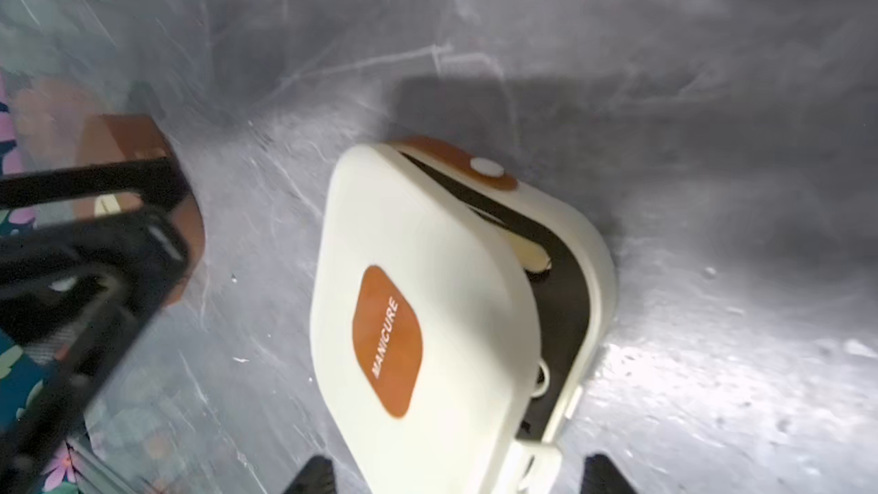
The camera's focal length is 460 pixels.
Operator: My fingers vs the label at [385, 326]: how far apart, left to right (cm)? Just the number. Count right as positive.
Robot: -1.6
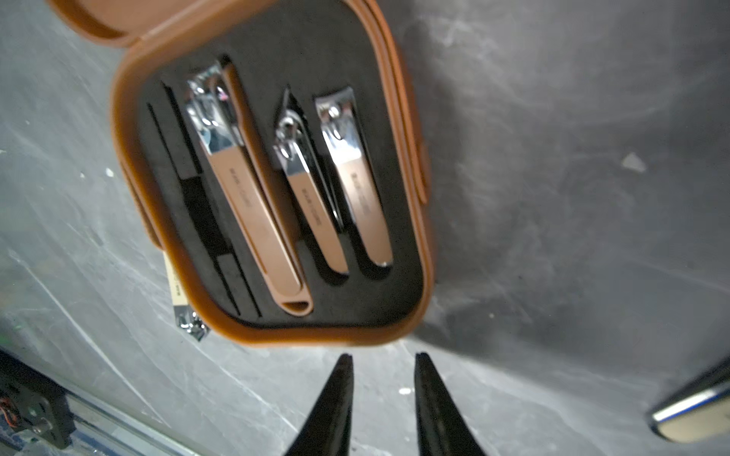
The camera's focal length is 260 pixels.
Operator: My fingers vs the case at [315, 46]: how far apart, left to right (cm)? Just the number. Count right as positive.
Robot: -1.6
